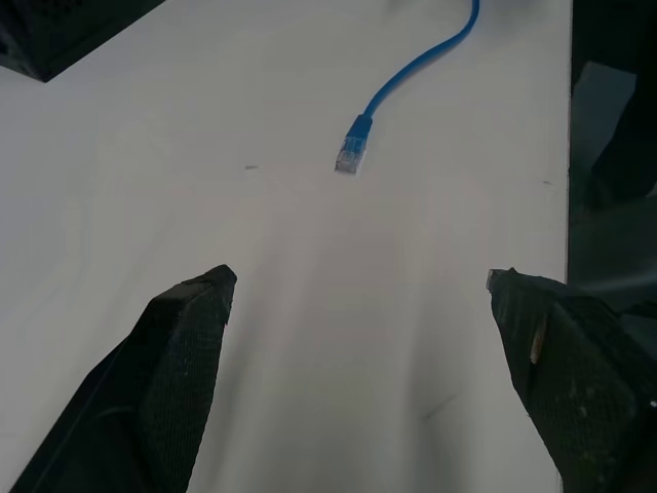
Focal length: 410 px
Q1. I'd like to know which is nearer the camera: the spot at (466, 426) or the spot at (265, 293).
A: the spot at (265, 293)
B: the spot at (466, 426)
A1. B

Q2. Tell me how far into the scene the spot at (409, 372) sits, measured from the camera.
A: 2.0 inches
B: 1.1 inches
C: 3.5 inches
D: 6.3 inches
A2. D

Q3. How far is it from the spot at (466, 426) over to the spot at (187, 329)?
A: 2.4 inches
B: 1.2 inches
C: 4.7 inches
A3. C

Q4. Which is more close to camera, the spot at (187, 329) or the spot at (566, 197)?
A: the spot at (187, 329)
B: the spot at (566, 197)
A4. A

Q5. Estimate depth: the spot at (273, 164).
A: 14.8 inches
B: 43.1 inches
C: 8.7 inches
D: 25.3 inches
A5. C

